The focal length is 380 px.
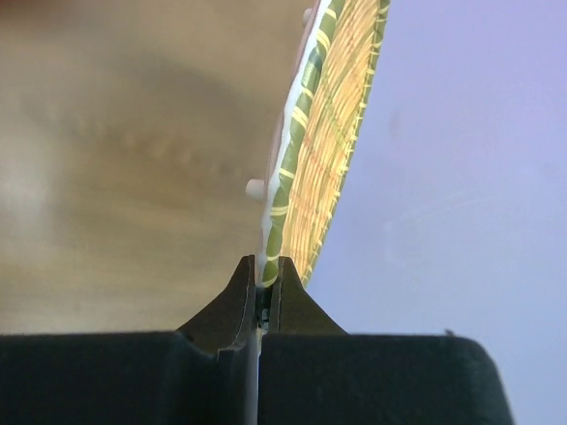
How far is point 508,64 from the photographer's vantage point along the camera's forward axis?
28.8 centimetres

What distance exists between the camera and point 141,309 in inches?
11.31

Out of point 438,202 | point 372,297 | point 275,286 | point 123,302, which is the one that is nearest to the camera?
point 275,286

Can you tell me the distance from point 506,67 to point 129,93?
0.945 feet

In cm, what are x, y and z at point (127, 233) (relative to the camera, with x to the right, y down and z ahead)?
(-11.7, 1.6, 28.2)

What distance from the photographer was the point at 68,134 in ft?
0.85

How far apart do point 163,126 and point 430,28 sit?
26.1cm

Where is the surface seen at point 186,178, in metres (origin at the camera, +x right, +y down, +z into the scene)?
(-0.080, -0.028, 0.312)

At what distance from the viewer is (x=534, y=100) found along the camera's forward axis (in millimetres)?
268

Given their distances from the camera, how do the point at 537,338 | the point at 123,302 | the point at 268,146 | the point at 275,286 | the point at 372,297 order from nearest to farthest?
the point at 275,286 → the point at 537,338 → the point at 123,302 → the point at 372,297 → the point at 268,146

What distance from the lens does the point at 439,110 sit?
0.33 m

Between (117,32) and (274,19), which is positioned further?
(274,19)

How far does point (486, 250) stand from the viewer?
0.893 ft

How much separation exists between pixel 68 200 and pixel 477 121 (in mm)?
310

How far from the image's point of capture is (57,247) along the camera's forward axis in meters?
0.25

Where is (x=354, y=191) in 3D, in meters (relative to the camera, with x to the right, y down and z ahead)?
(0.071, -0.021, 0.382)

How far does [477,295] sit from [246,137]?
230 mm

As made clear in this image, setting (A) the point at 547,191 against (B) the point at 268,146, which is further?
(B) the point at 268,146

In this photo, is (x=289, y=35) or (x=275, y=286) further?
(x=289, y=35)

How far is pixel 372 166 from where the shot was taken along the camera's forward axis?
1.221 ft

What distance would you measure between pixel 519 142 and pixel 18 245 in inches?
13.67

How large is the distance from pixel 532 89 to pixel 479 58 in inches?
2.22

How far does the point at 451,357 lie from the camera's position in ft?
0.10
